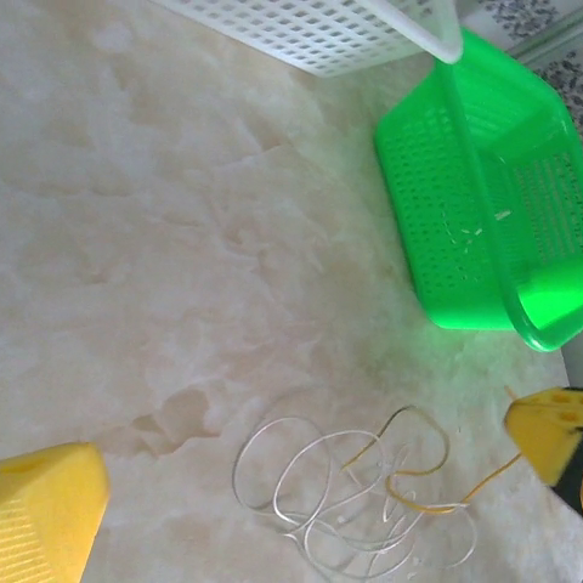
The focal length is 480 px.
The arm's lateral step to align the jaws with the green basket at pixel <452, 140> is 7.8 centimetres to the right.
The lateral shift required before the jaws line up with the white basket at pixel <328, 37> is 1.1 centimetres to the left.
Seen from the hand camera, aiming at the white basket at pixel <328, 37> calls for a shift up.
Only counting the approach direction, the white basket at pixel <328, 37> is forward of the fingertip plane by 28.0 centimetres.
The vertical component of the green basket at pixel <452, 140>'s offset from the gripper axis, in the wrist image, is 2.1 centimetres up.
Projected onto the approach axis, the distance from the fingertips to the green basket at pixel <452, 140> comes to 29.2 centimetres.
